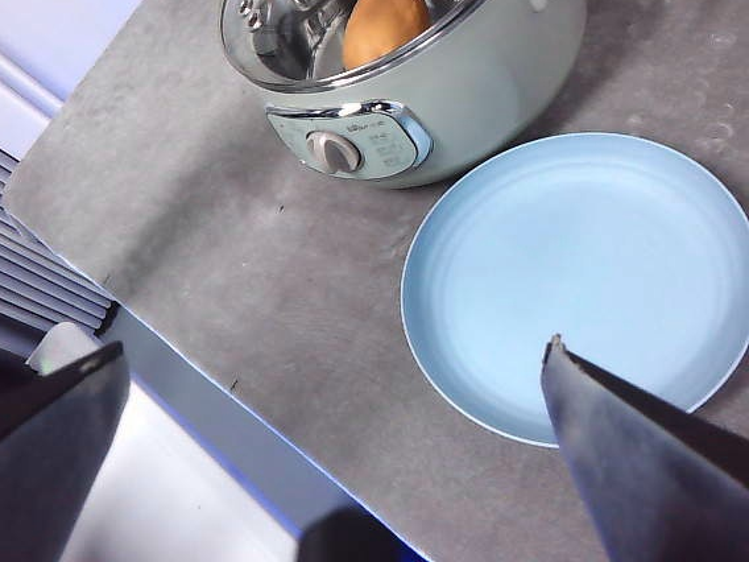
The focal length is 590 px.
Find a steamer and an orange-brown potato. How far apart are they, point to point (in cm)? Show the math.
Steamer: at (459, 87), depth ≈ 36.4 cm
Orange-brown potato: at (383, 19), depth ≈ 41.3 cm
Difference in the image plane ≈ 7.4 cm
Depth difference = 41.3 − 36.4 = 4.9 cm
Straight-line distance = √(difference in the image plane² + depth difference²) = √(7.4² + 4.9²) = 8.9 cm
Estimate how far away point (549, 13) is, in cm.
36.5
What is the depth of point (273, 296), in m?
0.488
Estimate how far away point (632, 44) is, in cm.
43.0
